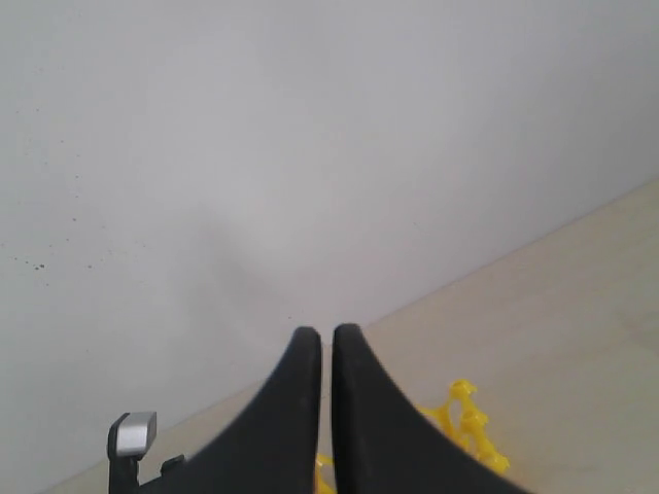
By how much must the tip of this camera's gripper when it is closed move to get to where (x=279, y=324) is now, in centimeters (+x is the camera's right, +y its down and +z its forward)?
(-7.1, 11.6, 62.9)

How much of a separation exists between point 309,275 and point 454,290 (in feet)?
0.654

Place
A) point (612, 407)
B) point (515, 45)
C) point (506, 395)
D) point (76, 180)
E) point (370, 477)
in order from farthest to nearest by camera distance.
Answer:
point (76, 180) > point (515, 45) > point (506, 395) > point (612, 407) > point (370, 477)

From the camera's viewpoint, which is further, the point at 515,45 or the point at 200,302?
the point at 200,302

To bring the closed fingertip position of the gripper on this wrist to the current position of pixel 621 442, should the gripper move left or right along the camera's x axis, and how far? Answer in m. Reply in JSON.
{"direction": "right", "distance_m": 0.203}

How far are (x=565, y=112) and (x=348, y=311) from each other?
0.381 meters

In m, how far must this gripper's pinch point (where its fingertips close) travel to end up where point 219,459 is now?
0.056

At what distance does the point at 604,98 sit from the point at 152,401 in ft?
2.546

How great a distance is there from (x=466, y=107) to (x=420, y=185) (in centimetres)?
11.0

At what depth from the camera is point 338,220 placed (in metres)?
0.681

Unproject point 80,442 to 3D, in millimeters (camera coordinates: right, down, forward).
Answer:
(-417, 368, 866)

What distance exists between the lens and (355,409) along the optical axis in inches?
3.18

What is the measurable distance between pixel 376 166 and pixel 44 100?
43.4cm

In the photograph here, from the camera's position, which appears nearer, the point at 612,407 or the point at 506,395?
the point at 612,407

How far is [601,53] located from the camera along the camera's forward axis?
57.9 cm

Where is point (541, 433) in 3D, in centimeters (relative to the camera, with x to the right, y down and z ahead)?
(16.6, 16.3, 39.8)

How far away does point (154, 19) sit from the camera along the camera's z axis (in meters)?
0.609

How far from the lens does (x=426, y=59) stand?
59.8 cm

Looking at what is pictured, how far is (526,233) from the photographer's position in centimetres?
66.5

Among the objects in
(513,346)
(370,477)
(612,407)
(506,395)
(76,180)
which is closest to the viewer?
(370,477)

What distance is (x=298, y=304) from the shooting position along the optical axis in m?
0.733

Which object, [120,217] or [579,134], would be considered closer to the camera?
[579,134]

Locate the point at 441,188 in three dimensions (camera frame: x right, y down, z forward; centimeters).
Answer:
(14.6, -4.6, 65.3)

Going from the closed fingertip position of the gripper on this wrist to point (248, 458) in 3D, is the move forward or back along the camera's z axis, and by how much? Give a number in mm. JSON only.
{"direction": "back", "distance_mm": 54}

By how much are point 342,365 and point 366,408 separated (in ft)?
0.052

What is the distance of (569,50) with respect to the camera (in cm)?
58.1

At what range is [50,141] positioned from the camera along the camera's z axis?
0.678m
